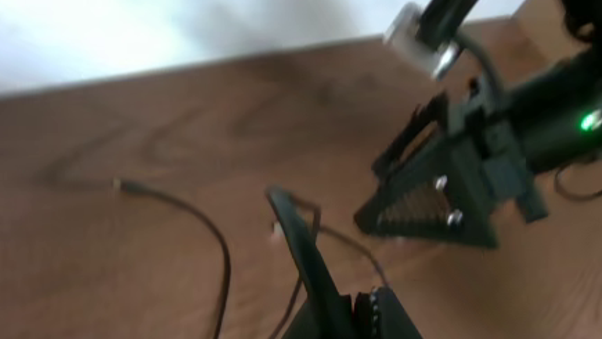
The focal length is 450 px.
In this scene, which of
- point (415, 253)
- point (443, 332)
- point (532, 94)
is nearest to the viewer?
point (532, 94)

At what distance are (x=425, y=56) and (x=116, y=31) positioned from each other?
35.8cm

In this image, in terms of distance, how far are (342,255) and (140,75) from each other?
1.039 ft

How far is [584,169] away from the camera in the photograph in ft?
2.408

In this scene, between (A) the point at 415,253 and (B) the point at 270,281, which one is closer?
(B) the point at 270,281

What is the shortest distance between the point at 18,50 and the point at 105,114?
98 mm

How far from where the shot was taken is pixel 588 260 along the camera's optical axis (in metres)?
0.628

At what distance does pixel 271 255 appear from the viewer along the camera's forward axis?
0.487 m

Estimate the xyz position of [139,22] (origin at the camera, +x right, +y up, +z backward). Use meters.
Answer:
(-0.166, 0.152, -0.479)

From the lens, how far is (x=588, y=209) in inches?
27.00

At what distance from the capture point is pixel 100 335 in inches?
15.96

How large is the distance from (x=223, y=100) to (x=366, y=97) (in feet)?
0.684

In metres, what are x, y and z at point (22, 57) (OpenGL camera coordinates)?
(-0.263, 0.108, -0.454)

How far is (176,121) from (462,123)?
38.6cm

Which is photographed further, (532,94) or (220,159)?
(220,159)

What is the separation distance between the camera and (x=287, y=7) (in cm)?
56.3

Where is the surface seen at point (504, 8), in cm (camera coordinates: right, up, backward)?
(41.8, 33.0, -87.0)

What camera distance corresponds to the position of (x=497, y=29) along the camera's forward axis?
86.5 centimetres

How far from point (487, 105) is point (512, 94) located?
1.6 cm

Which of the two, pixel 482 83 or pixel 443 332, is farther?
pixel 443 332

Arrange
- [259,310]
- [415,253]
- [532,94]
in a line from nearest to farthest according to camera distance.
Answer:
[532,94]
[259,310]
[415,253]

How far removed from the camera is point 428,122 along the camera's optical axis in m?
0.302

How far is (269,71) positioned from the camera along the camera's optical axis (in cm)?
61.6
